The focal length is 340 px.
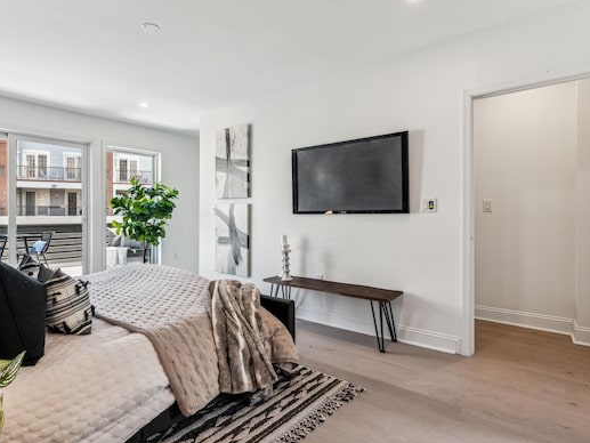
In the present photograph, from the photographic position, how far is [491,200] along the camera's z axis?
3719mm

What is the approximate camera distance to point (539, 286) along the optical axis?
342 cm

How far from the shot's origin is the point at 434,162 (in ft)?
9.57

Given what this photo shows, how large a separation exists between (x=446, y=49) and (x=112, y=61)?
9.67ft

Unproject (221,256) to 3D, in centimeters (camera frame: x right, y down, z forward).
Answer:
(-97, 46, 446)

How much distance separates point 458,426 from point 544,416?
53 cm

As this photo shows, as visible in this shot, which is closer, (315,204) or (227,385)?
(227,385)

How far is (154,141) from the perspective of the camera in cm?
553

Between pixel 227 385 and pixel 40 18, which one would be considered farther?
pixel 40 18

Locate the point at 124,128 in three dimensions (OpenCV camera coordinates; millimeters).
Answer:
(-2612, -1424, 5129)

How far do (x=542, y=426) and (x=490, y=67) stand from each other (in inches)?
95.2

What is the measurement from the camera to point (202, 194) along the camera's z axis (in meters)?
4.85

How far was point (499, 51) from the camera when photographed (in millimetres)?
2647

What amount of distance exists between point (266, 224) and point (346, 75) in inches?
72.1

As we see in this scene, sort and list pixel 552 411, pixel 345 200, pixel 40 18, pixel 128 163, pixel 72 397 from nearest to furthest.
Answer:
pixel 72 397 < pixel 552 411 < pixel 40 18 < pixel 345 200 < pixel 128 163

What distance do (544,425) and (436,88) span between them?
8.00ft

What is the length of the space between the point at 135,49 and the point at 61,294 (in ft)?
7.42

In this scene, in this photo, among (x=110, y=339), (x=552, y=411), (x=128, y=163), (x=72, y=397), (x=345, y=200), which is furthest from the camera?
(x=128, y=163)

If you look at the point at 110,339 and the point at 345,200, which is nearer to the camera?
the point at 110,339

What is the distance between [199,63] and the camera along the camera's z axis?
3187mm

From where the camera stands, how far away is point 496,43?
2652mm

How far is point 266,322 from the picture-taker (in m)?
2.16

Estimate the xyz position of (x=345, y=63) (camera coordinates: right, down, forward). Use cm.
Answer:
(46, -148, 322)
